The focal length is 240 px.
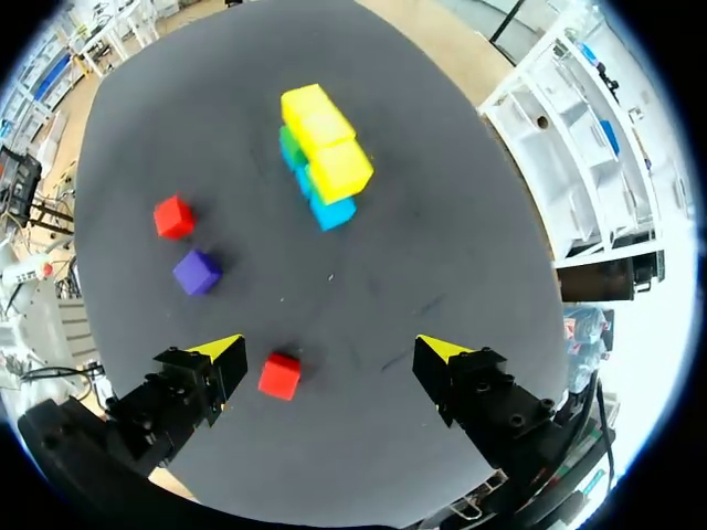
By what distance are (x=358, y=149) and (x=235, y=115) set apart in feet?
0.640

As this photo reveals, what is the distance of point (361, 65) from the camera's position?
0.260m

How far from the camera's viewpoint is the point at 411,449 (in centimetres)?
20.1

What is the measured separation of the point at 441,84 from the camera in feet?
0.890

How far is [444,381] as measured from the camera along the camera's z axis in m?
0.067

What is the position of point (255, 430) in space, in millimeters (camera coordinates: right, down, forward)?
(-89, 186, 188)

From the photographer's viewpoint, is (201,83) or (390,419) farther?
(201,83)

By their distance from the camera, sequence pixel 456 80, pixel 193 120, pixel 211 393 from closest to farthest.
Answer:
pixel 211 393
pixel 193 120
pixel 456 80

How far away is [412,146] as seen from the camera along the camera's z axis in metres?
0.246

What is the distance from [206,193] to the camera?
21.5cm

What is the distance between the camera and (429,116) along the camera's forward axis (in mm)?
257

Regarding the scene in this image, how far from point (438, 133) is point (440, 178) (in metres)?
0.071

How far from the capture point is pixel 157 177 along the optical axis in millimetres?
211

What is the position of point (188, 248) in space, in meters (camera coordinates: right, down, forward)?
(-0.155, -0.008, 0.206)

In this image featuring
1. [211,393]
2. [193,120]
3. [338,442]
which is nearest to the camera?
[211,393]

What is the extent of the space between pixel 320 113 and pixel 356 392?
0.813 feet

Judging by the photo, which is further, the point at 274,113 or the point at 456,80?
the point at 456,80

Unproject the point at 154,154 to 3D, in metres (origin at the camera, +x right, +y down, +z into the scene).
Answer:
(-0.243, -0.136, 0.213)

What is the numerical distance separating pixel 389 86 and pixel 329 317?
12.17 inches

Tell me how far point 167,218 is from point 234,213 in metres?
0.071

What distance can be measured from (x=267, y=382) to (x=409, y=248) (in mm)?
183

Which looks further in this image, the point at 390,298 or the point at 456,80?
the point at 456,80

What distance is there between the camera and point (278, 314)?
0.208 metres
